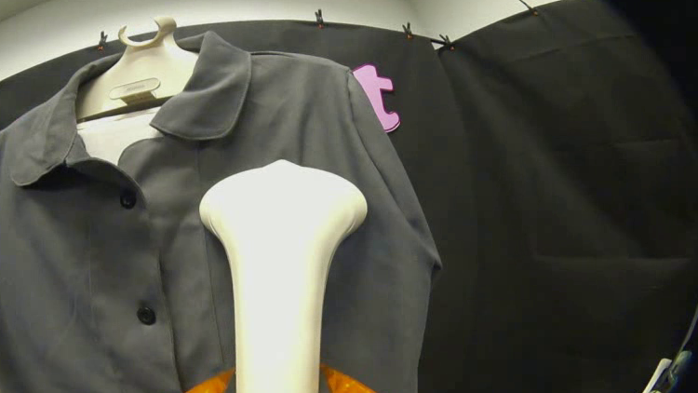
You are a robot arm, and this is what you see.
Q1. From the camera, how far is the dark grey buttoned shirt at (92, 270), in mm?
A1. About 179 millimeters.

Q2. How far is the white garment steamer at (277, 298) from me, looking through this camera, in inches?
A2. About 4.5 inches.

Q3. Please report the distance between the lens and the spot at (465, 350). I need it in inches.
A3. About 41.2 inches.

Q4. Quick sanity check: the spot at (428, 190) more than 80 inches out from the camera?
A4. No.

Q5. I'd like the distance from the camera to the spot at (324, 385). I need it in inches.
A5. About 4.1 inches.

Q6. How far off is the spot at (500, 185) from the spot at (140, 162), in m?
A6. About 1.174 meters.

